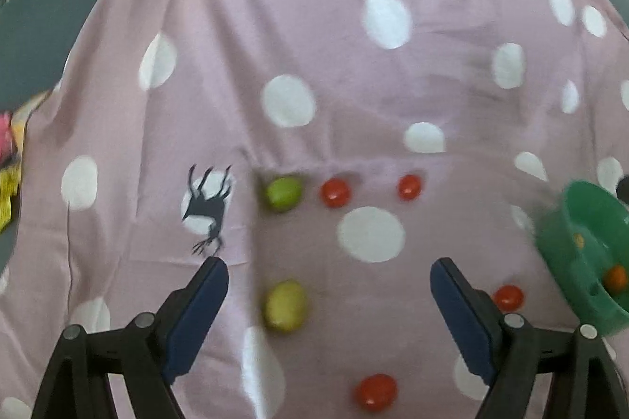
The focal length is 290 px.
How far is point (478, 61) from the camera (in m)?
0.34
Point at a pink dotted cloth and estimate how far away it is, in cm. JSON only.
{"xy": [317, 44], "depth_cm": 32.3}
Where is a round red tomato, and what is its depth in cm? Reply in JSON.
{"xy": [335, 191], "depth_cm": 30.0}
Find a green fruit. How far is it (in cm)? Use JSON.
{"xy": [285, 191], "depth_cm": 28.9}
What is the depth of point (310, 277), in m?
0.25
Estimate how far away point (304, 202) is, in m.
0.31
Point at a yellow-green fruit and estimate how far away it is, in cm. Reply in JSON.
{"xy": [285, 310], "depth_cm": 19.5}
